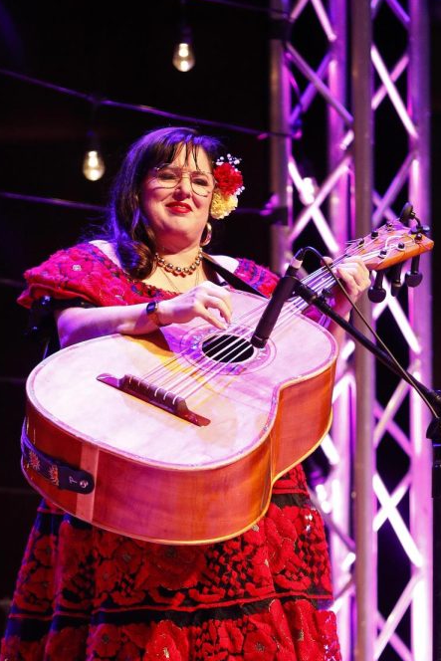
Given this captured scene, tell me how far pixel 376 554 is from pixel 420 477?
369 mm

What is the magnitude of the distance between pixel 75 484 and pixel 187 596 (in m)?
0.54

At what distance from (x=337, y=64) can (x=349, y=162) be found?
0.37m

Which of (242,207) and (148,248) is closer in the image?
(148,248)

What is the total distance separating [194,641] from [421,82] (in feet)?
9.39

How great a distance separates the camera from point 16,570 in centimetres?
889

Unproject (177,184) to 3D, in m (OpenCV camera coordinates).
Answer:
(-0.10, -0.33, 6.76)

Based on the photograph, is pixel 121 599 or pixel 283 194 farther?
pixel 283 194

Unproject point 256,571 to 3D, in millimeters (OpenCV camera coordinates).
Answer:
(76, 509, 6223)

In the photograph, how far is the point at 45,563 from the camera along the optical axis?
654 centimetres

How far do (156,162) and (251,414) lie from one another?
3.44 feet

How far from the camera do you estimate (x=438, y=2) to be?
2395mm

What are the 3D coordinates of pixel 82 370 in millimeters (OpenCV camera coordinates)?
(-285, 83, 6091)

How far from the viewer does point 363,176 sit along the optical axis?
27.4ft

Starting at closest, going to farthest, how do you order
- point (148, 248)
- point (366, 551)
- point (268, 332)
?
1. point (268, 332)
2. point (148, 248)
3. point (366, 551)

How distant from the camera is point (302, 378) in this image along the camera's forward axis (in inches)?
244

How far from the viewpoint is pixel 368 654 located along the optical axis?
8114 millimetres

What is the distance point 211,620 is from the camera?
613cm

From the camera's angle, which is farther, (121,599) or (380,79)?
(380,79)

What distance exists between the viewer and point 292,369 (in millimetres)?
6267

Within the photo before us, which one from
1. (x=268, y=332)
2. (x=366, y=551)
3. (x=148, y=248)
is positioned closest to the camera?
(x=268, y=332)

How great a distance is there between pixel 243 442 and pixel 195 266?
1.19 m

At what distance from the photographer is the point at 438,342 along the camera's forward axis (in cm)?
934
